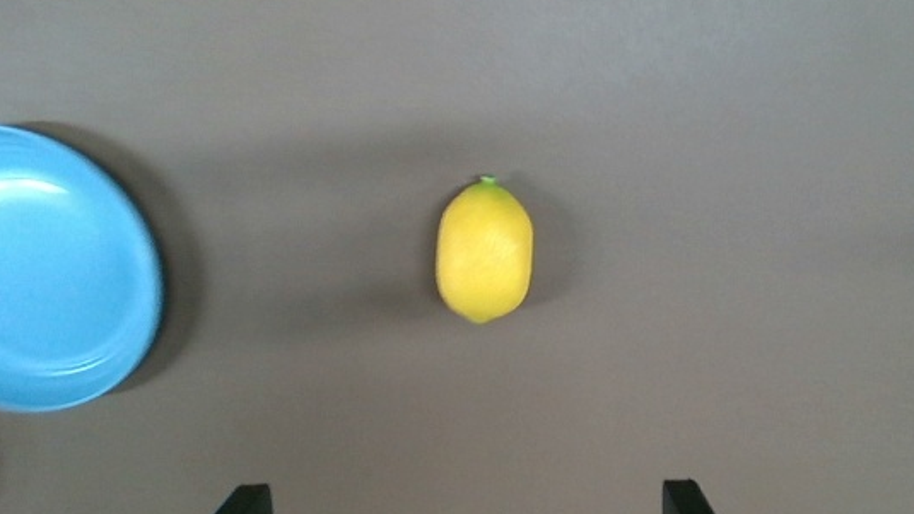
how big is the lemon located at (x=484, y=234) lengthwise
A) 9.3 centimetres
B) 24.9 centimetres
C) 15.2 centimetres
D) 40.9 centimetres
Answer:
A
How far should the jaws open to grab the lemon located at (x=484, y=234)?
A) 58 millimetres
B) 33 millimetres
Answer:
A
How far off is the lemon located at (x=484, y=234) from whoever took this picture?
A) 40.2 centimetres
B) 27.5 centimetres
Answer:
A
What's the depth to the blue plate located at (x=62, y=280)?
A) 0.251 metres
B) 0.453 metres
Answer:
B
